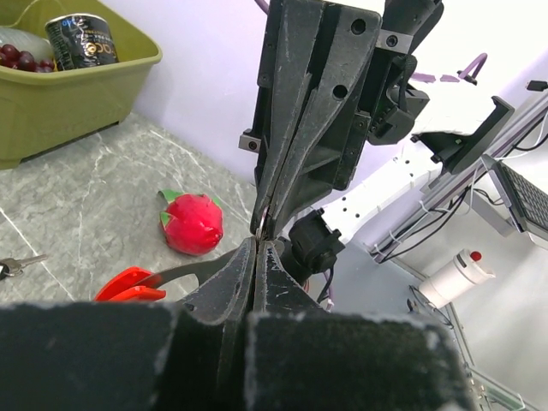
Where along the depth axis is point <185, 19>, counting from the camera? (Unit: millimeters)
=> I'd say 694 mm.
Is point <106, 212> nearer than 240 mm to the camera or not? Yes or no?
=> No
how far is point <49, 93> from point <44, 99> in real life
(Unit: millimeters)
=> The distance is about 10 mm.
